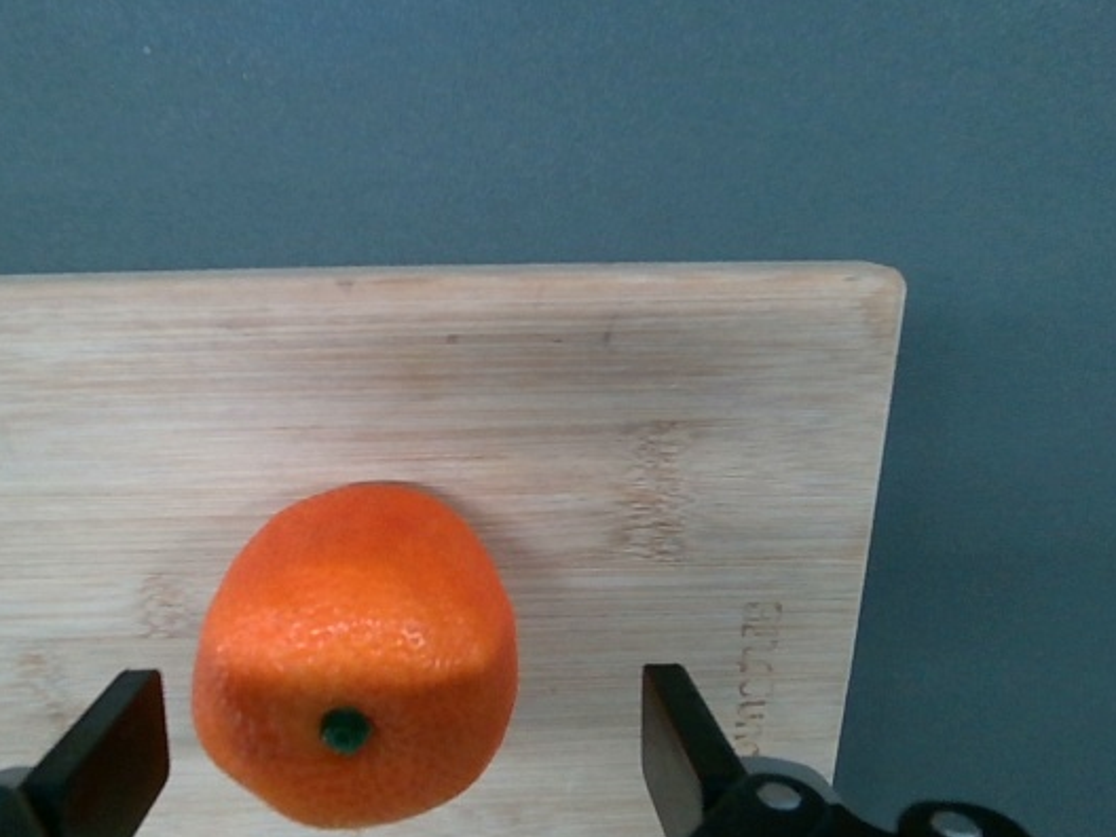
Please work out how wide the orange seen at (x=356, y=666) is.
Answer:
Around 65 mm across.
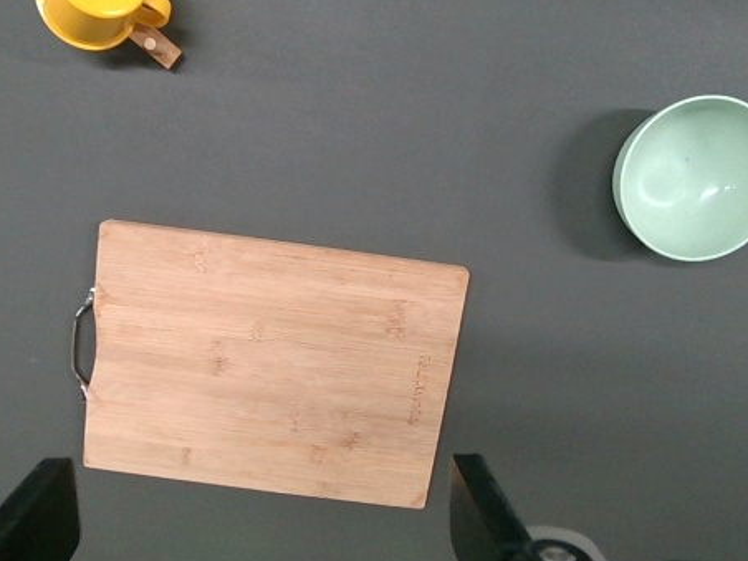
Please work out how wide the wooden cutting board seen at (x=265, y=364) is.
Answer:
Around 324 mm across.
